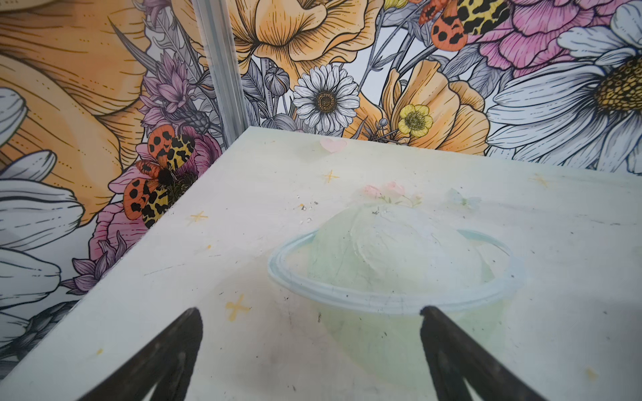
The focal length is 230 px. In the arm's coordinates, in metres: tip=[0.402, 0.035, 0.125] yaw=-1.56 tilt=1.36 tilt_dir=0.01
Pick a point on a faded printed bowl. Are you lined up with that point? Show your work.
Faded printed bowl: pixel (392, 267)
Where the gripper would land if it went straight down: (310, 398)
Gap right in the picture ~ 0.089 m
Gap up in the picture ~ 0.101 m
Picture right, in the arm's axes = (cos(yaw), sin(yaw)) = (cos(-1.56), sin(-1.56)) = (0.011, -1.000)
Picture up, in the arm's axes = (-sin(yaw), cos(yaw)) = (1.000, 0.011)
Move = gap right * picture right + gap up * picture up = 0.089 * (0.011, -1.000) + 0.101 * (1.000, 0.011) = (0.102, -0.088) m
New position = tip + move = (0.402, 0.035) + (0.102, -0.088) = (0.504, -0.053) m
Distance to move = sqrt(0.102**2 + (-0.088)**2) = 0.135 m
Lined up (within 0.02 m)? 0.135 >= 0.02, so no
